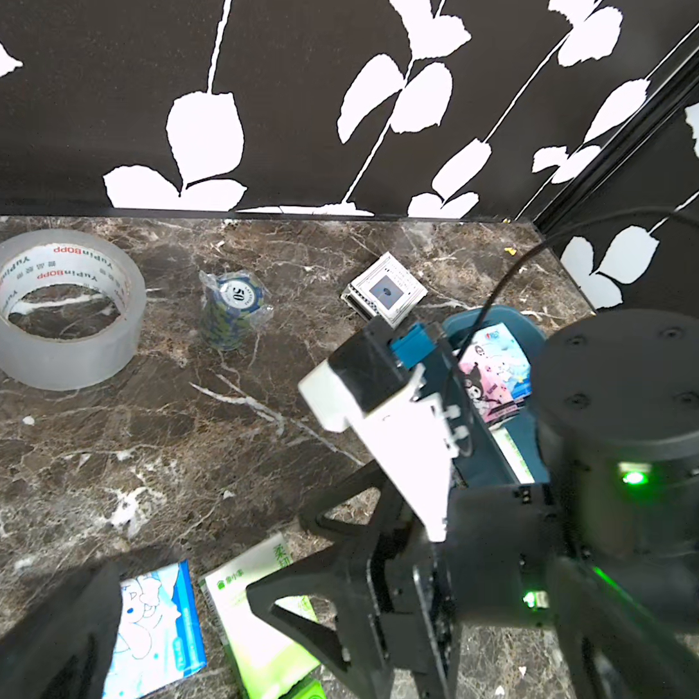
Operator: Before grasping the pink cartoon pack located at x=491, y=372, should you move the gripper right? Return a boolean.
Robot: true
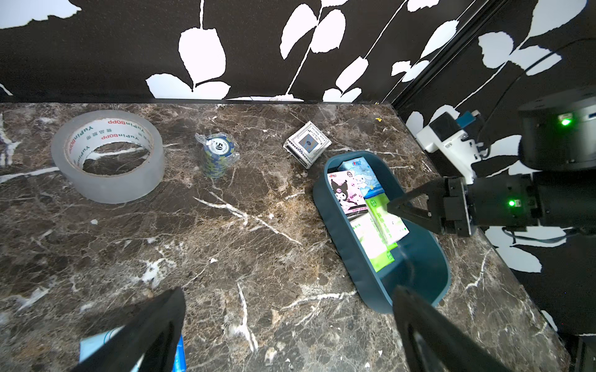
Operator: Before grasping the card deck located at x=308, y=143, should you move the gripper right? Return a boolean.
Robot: true
